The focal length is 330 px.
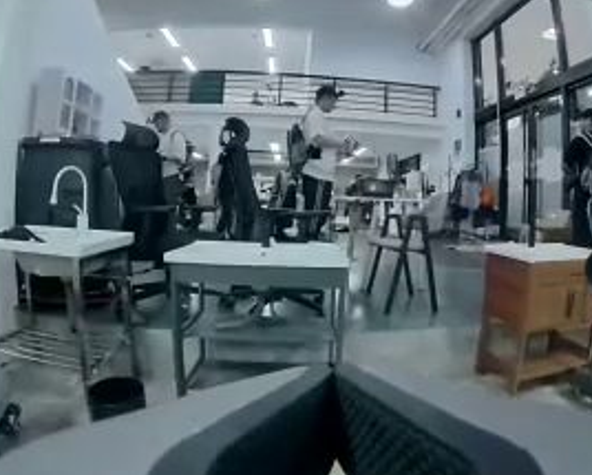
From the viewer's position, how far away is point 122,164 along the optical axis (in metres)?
1.84

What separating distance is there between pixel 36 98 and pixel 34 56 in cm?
39.1

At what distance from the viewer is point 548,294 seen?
1.32m

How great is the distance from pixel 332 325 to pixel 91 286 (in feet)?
4.74

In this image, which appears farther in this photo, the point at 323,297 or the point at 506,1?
the point at 506,1

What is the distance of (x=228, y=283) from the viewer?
4.104 ft

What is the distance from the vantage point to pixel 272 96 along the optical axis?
6016mm

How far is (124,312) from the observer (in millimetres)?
1664

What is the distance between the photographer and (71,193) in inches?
64.27

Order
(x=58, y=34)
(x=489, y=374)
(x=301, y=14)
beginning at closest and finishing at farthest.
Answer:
(x=489, y=374) < (x=58, y=34) < (x=301, y=14)

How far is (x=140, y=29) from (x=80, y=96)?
4024 mm

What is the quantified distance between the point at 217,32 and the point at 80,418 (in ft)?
21.59

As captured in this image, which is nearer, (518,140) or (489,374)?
(489,374)

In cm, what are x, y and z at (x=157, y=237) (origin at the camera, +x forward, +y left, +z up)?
(178.2, 75.5, -1.1)

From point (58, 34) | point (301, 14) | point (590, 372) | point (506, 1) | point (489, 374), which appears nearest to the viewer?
point (590, 372)

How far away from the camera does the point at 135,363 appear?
66.35 inches

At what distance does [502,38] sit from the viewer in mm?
4700

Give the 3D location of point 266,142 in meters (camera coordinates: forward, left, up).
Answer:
(6.165, 0.587, 1.801)

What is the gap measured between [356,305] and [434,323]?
51.9cm

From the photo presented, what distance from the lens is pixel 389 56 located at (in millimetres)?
5826

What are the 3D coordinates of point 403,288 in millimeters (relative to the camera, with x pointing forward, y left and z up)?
(2584, -847, -419)

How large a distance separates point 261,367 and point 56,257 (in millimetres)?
1039

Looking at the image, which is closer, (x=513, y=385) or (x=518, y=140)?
(x=513, y=385)
